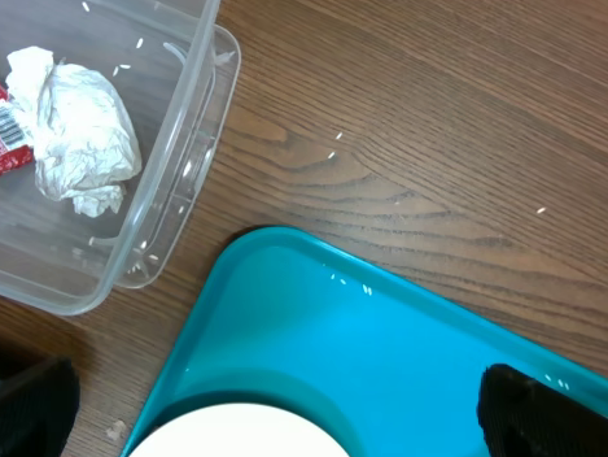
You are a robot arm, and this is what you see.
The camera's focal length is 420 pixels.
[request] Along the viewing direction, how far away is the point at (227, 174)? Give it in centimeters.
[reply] 30.0 centimeters.
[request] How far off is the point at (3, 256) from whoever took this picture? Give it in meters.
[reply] 0.280 meters.
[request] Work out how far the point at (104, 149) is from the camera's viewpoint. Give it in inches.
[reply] 9.9 inches.
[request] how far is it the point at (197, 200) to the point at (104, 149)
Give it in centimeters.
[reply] 7.2 centimeters.
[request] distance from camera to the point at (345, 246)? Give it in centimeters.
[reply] 31.0 centimeters.
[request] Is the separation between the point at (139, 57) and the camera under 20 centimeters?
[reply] No.
